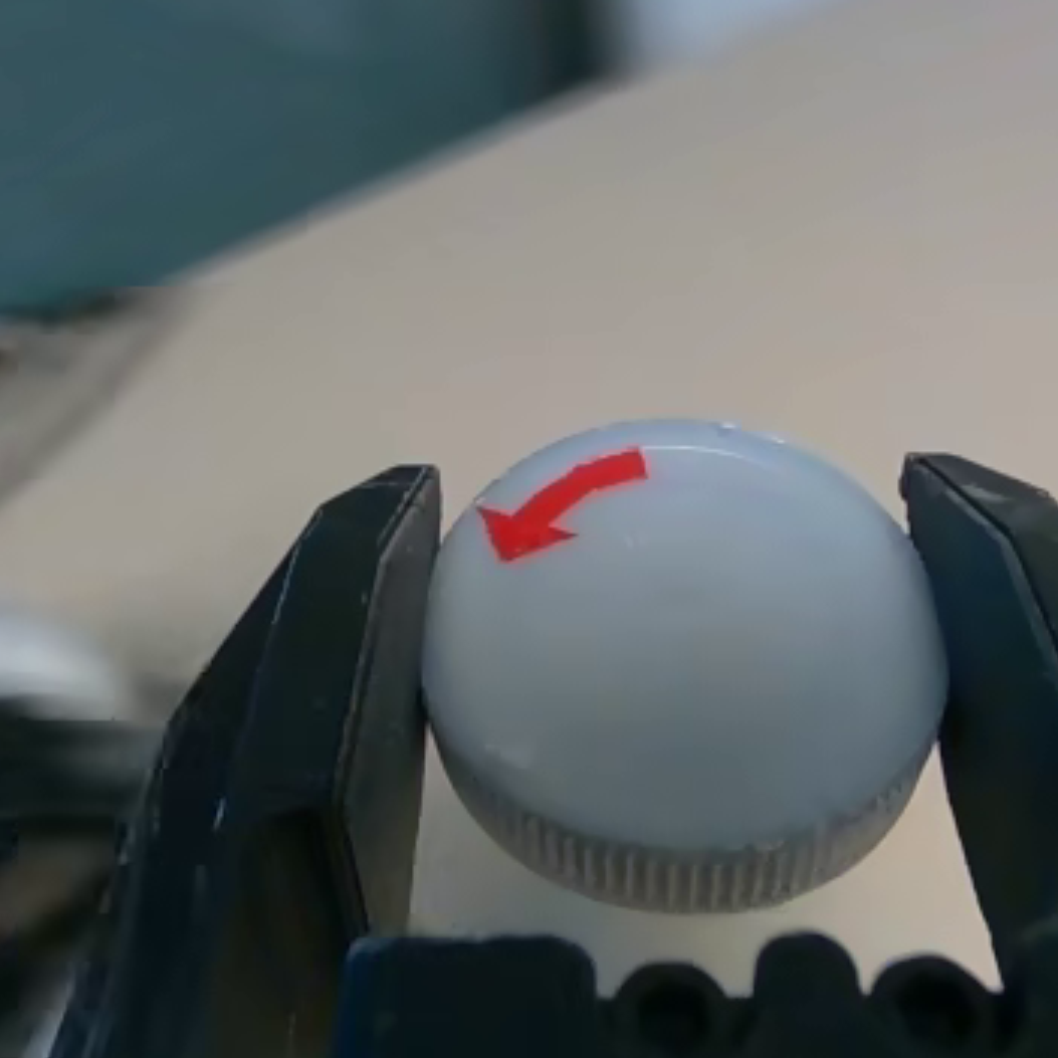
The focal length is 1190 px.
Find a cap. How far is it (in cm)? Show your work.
Position in the image: (682, 661)
Endpoints: (423, 666), (944, 666)
Apparent size = 944 - 423 = 521 px
True size: about 4.9 cm
Depth = focal length * true size / apparent size = 1190 * 4.9 / 521 = 11.2 cm
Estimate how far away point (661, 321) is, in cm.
64.6
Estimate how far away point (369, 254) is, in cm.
79.0
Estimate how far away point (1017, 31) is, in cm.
90.6
